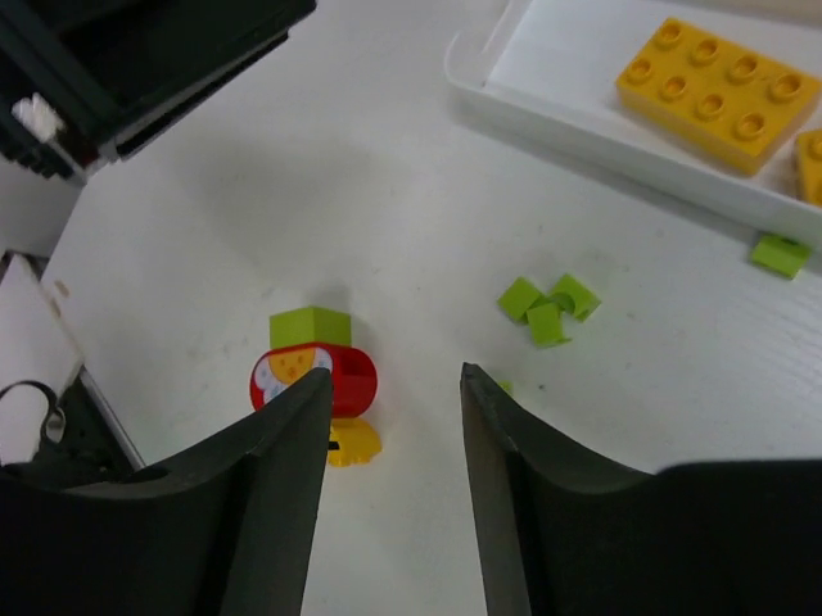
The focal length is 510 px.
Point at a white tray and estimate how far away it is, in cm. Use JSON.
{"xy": [537, 69], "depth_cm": 24.8}
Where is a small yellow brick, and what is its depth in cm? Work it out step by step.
Pixel: (735, 102)
Edges: (644, 48), (791, 132)
Size in the image = √((791 - 644)² + (132 - 48)²) = 169 px
Real size ≈ 6.4 cm
Depth = focal length × real size / size in the image = 510 × 6.4 / 169 = 19.3 cm
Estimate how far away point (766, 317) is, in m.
0.19
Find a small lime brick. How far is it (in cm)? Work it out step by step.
Pixel: (777, 253)
Edges: (773, 271), (787, 239)
Size in the image = √((787 - 773)² + (271 - 239)²) = 35 px
Real size ≈ 1.2 cm
Depth = focal length × real size / size in the image = 510 × 1.2 / 35 = 17.5 cm
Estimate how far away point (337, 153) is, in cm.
31.2
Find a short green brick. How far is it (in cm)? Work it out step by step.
Pixel: (312, 324)
Edges: (269, 329), (350, 325)
Size in the image = √((350 - 269)² + (329 - 325)²) = 81 px
Real size ≈ 4.3 cm
Depth = focal length × real size / size in the image = 510 × 4.3 / 81 = 27.1 cm
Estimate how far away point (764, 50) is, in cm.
19.7
